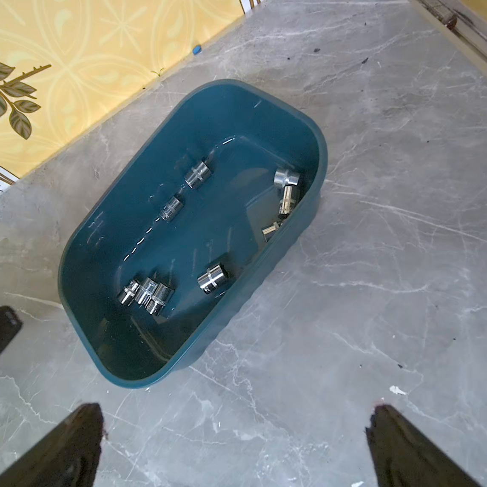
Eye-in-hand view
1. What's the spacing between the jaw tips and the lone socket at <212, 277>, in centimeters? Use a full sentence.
Measured from the fingertips, the lone socket at <212, 277> is 18.7 centimeters away.
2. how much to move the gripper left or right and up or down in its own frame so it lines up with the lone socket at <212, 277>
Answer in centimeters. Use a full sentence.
The in-plane displacement from the gripper axis to the lone socket at <212, 277> amounts to 1.5 centimeters to the left and 5.5 centimeters down.
